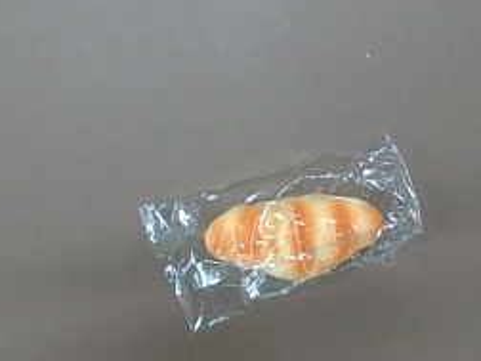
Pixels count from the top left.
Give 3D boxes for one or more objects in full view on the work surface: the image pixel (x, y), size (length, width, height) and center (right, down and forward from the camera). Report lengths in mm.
plastic wrapped bread: [224, 253], [205, 102, 33], [36, 43, 564] mm

